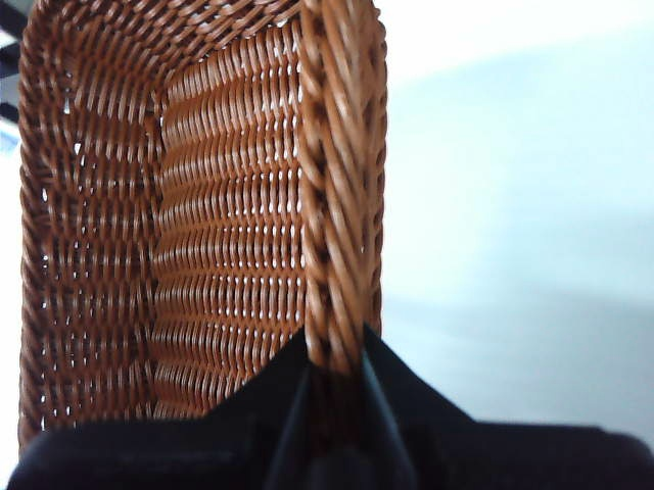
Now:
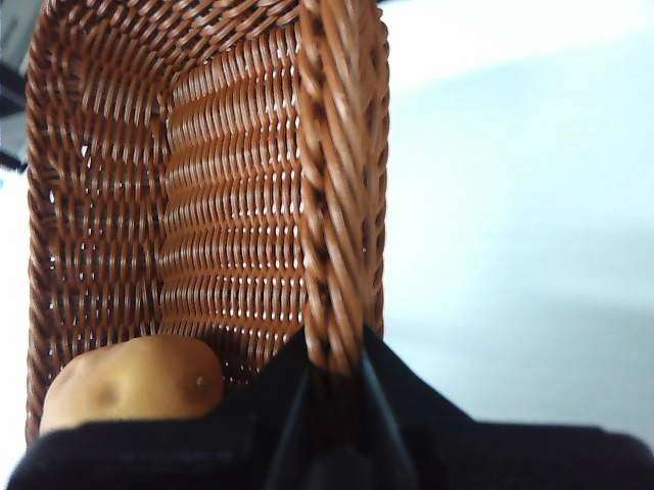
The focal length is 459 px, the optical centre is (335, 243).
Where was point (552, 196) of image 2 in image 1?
[596, 162]
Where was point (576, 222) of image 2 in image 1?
[623, 189]
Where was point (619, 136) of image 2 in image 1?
out of view
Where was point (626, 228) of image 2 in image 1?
out of view
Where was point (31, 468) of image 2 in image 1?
on the gripper
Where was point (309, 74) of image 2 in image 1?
moved
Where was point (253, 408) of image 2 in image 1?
on the gripper
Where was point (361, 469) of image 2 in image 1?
on the gripper
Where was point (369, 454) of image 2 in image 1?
on the gripper
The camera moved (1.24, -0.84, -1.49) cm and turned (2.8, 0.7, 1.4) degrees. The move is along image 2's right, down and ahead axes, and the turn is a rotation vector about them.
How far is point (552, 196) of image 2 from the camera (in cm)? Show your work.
Same point in image 1: (596, 162)
Lens distortion: small
With the camera's turn undone = (596, 162) rotated by (-2.8, -0.7, -1.4) degrees = (585, 179)
Shift in x = 585 − 552 = 33 px
Pixels from centre = 585 − 335 = 250 px
Depth = (focal length × move right − pixels from centre × move ahead) / shift = (459 × 1.24 − 250 × (-1.49)) / 33 = (569.16 − (-372.5)) / 33 = 941.66 / 33 = 28.5 cm
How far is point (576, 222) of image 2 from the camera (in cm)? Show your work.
Same point in image 1: (623, 189)
Lens distortion: small
With the camera's turn undone = (623, 189) rotated by (-2.8, -0.7, -1.4) degrees = (613, 205)
Shift in x = 613 − 576 = 37 px
Pixels from centre = 613 − 335 = 278 px
Depth = (focal length × move right − pixels from centre × move ahead) / shift = (459 × 1.24 − 278 × (-1.49)) / 37 = (569.16 − (-414.22)) / 37 = 983.38 / 37 = 26.6 cm
